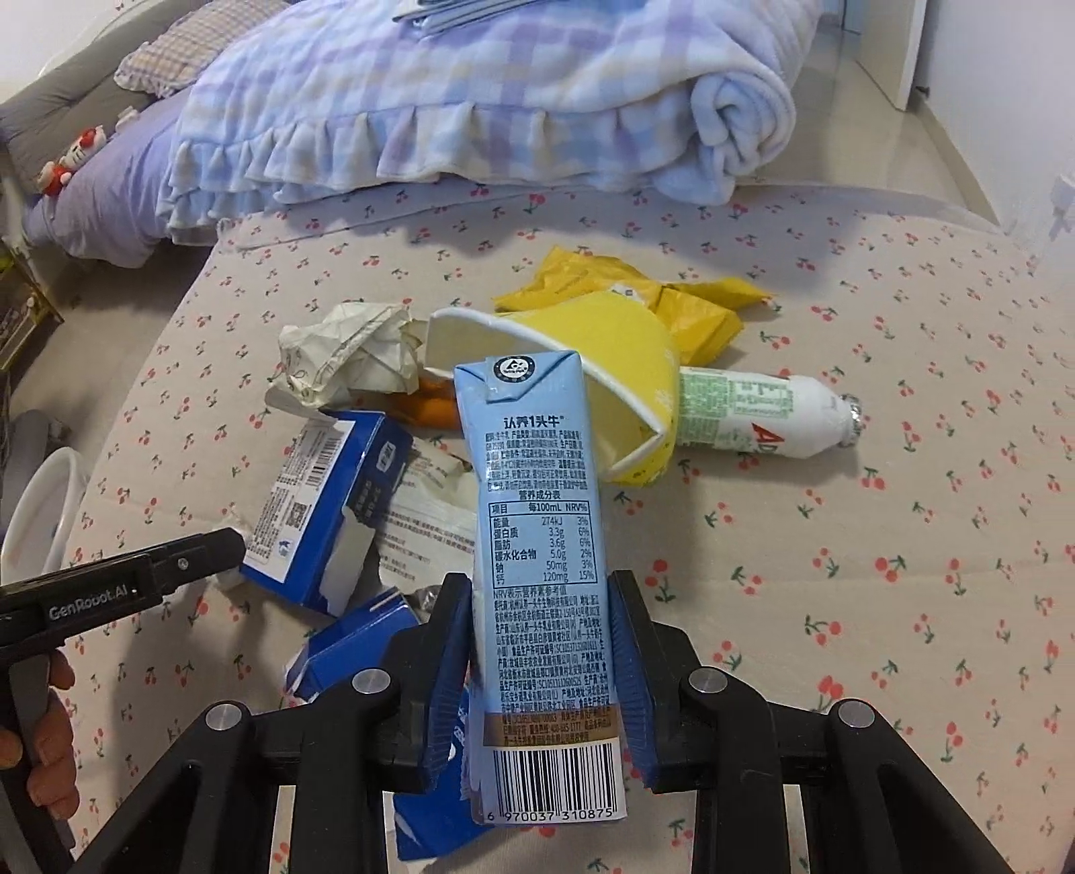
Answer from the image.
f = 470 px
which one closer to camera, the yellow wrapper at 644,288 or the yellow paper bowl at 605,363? The yellow paper bowl.
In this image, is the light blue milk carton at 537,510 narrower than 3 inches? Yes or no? Yes.
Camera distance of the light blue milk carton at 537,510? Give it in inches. 4.4 inches.
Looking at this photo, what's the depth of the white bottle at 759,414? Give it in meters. 0.164 meters.
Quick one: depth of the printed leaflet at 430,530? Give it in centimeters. 18.0 centimeters.
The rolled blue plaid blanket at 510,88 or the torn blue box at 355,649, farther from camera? The rolled blue plaid blanket.
